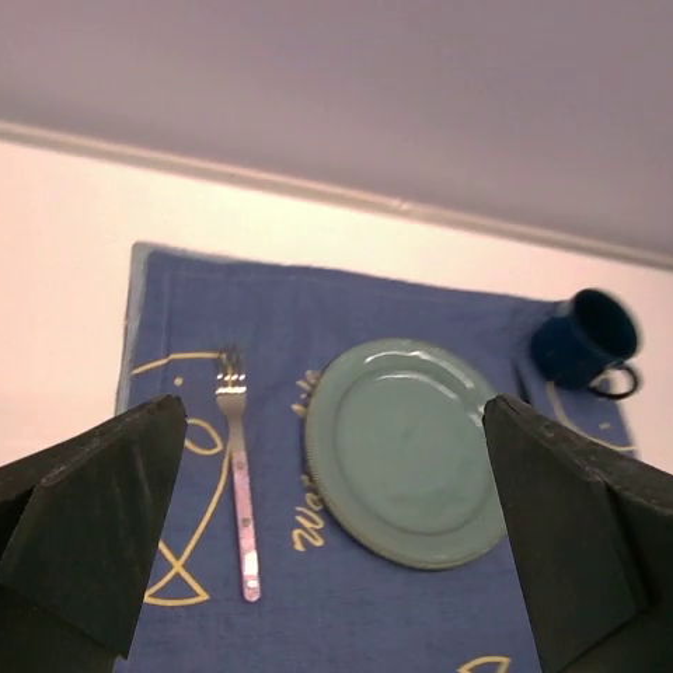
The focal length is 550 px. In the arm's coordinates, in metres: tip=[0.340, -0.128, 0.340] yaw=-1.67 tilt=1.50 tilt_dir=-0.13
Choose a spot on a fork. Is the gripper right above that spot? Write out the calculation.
Fork: at (241, 478)
Where the gripper would land: (201, 598)
Error right in the image ≈ 0.018 m
Error up in the image ≈ 0.089 m
Image right, in the arm's axes = (cos(yaw), sin(yaw)) = (cos(-1.67), sin(-1.67)) = (-0.099, -0.995)
Image up, in the arm's axes = (-sin(yaw), cos(yaw)) = (0.995, -0.099)
Move = error right * image right + error up * image up = 0.018 * (-0.099, -0.995) + 0.089 * (0.995, -0.099) = (0.087, -0.027) m
New position = tip + move = (0.340, -0.128) + (0.087, -0.027) = (0.427, -0.155) m
Distance to move = sqrt(0.087^2 + (-0.027)^2) = 0.091 m
Lined up (within 0.02 m)? 0.091 >= 0.02, so no
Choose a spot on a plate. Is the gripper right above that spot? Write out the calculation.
Plate: at (408, 449)
Where the gripper would land: (201, 598)
Error right in the image ≈ 0.166 m
Error up in the image ≈ 0.135 m
Image right, in the arm's axes = (cos(yaw), sin(yaw)) = (cos(-1.67), sin(-1.67)) = (-0.099, -0.995)
Image up, in the arm's axes = (-sin(yaw), cos(yaw)) = (0.995, -0.099)
Move = error right * image right + error up * image up = 0.166 * (-0.099, -0.995) + 0.135 * (0.995, -0.099) = (0.118, -0.179) m
New position = tip + move = (0.340, -0.128) + (0.118, -0.179) = (0.458, -0.307) m
Distance to move = sqrt(0.118^2 + (-0.179)^2) = 0.214 m
Lined up (within 0.02 m)? 0.214 >= 0.02, so no
